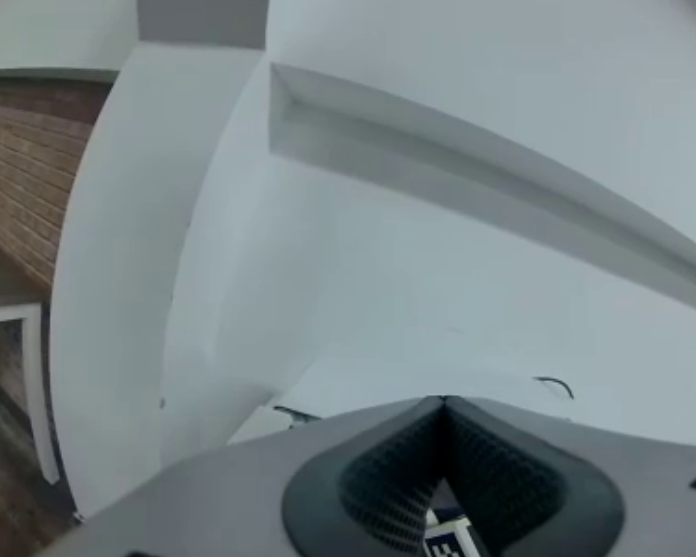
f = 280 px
- what is distance of the white wall at (463,164) to the camera
Give it in cm. Digits only. It may not be in the frame, in which case answer 'N/A'.
= 62.1
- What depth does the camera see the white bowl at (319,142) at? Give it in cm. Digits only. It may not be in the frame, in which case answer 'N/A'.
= N/A
